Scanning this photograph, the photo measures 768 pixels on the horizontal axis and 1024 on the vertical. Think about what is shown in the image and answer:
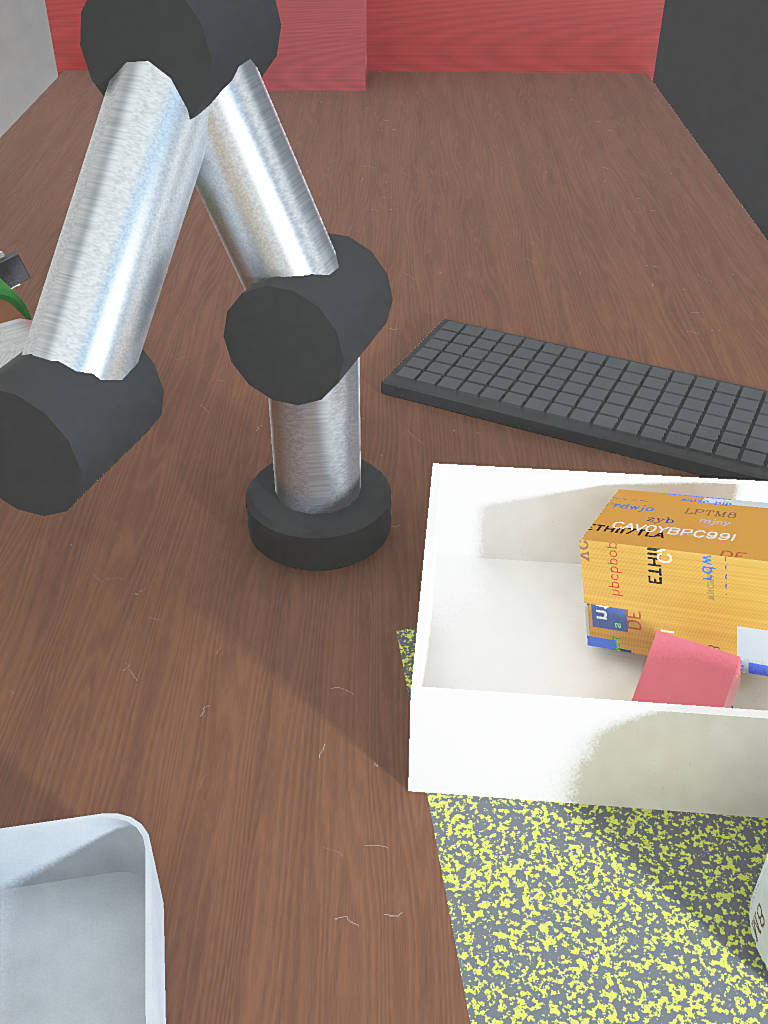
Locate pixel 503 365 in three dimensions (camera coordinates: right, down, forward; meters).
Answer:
(0.103, -0.126, 0.897)

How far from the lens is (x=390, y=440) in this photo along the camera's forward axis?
82.8 centimetres

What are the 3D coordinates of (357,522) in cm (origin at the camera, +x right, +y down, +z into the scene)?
(-1.7, 0.7, 68.7)

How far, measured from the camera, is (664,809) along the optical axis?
0.546 meters

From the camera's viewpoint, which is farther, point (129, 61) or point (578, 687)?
point (578, 687)

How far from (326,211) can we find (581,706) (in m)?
0.853

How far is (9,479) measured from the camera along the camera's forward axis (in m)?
0.547

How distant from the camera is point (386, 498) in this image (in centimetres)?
71.0

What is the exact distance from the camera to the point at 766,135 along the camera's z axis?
8.901ft

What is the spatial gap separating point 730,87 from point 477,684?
2.535 metres

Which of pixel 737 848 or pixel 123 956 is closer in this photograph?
pixel 123 956

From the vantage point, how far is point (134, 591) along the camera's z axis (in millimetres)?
684

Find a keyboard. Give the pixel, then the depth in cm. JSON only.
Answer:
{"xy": [589, 400], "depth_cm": 84.5}

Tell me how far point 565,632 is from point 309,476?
0.624 feet

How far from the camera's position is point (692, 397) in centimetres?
85.0

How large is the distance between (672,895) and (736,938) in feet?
0.110

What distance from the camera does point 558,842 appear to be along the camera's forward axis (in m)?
0.531
